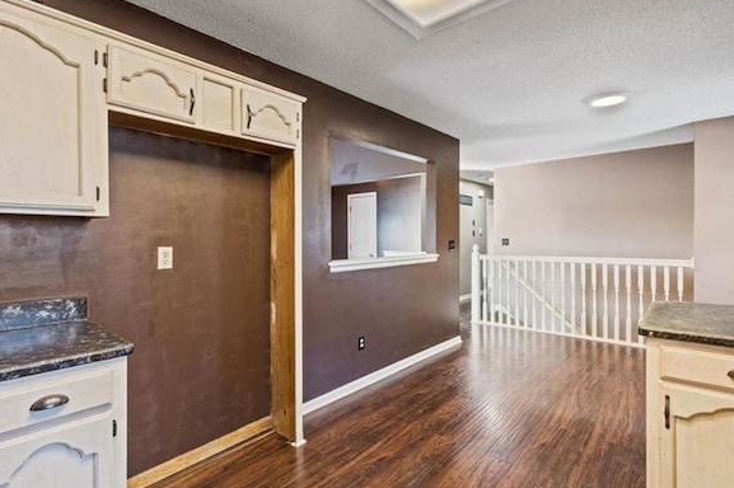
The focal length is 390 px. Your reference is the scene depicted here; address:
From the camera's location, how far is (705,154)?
3.54 metres

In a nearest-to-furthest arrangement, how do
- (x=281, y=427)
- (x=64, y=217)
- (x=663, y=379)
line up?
(x=663, y=379), (x=64, y=217), (x=281, y=427)

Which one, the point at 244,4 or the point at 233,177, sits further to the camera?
the point at 233,177

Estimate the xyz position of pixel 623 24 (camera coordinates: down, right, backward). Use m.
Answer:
(-1.14, 1.34, -1.96)

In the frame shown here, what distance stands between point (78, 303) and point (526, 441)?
2.50 metres

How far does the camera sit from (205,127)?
77.5 inches

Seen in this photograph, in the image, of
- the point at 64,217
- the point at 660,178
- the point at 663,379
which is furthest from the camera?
the point at 660,178

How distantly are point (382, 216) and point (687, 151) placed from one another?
435cm

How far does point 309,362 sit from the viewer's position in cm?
279

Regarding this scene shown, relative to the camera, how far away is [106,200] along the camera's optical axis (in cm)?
165

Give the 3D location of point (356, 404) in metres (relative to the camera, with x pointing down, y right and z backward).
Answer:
(1.18, -0.07, -2.90)

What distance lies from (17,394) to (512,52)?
8.84 ft

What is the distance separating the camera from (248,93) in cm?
213

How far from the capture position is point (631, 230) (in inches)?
206

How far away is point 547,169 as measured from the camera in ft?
19.6

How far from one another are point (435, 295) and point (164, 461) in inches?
110

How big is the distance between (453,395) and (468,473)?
98cm

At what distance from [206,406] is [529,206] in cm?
546

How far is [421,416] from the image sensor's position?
2710 mm

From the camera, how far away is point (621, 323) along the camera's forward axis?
5.17m

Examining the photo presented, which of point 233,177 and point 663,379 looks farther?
point 233,177

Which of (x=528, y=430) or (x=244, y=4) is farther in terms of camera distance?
(x=528, y=430)

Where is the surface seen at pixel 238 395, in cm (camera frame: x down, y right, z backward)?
(92, -78, -243)
